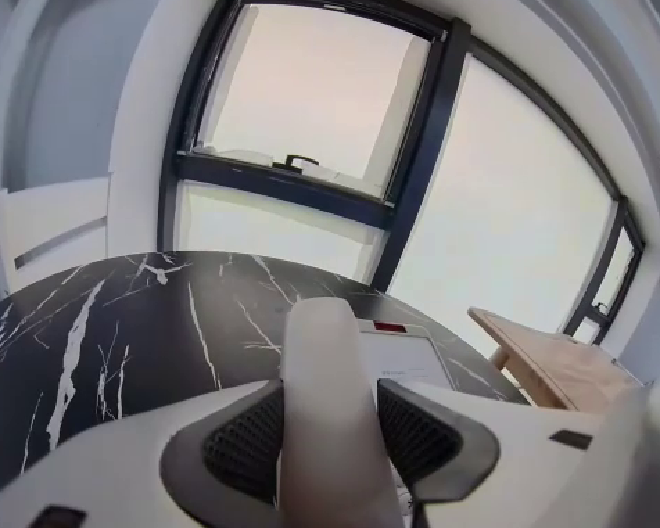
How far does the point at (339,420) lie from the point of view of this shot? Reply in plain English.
8.1 cm from the camera.
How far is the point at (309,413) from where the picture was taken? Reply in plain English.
Close to 8.4 cm.
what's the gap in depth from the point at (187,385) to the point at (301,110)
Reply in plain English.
That's about 54.6 cm.
